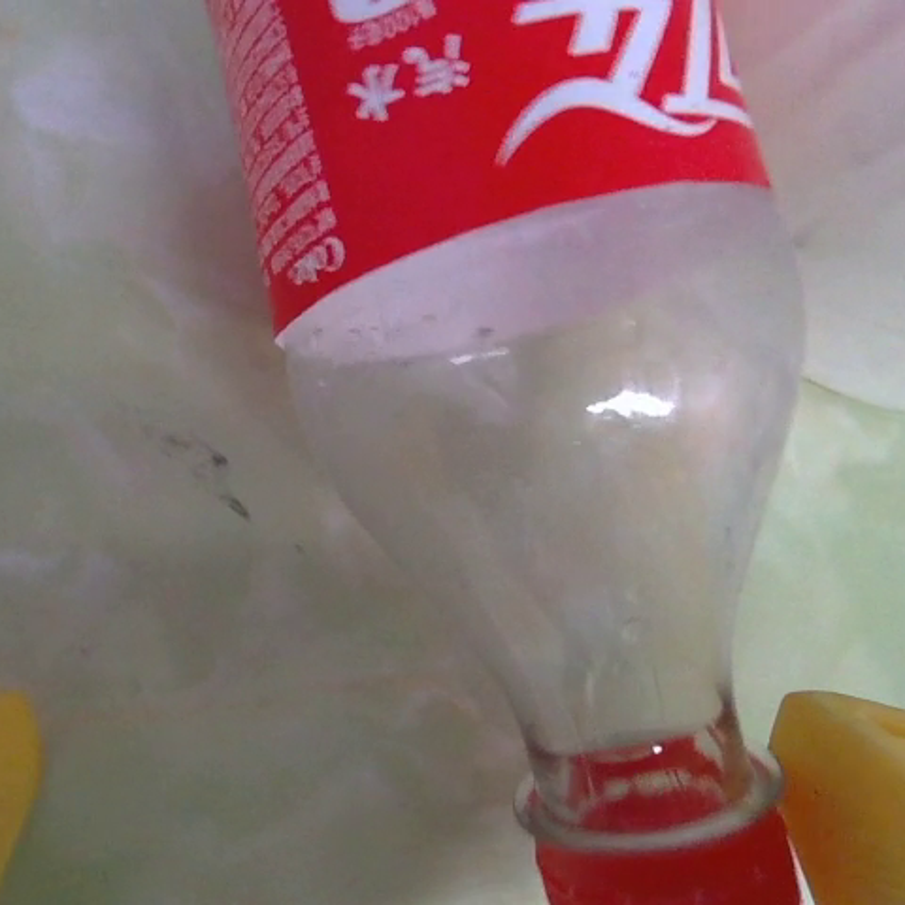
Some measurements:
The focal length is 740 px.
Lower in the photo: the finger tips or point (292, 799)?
point (292, 799)
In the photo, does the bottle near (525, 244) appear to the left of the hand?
no
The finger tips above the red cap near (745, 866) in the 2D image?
yes
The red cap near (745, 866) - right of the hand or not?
yes
